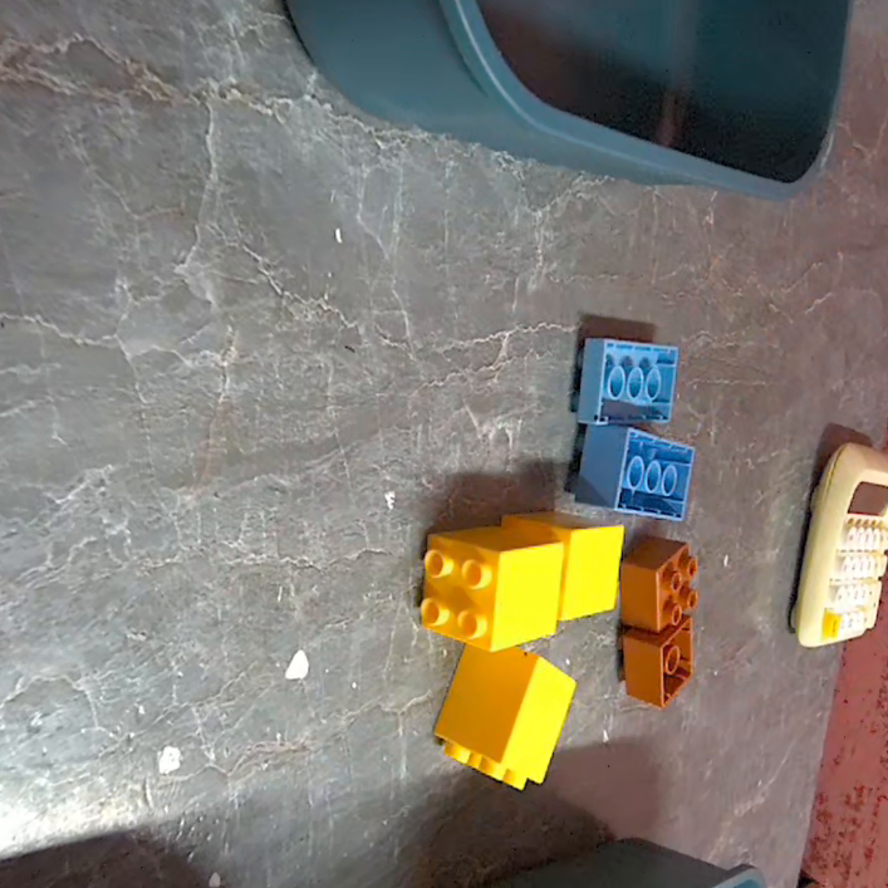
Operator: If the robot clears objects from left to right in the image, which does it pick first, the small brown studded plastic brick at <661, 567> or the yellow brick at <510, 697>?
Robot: the yellow brick
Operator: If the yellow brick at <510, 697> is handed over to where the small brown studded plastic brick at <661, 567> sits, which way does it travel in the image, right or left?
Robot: right
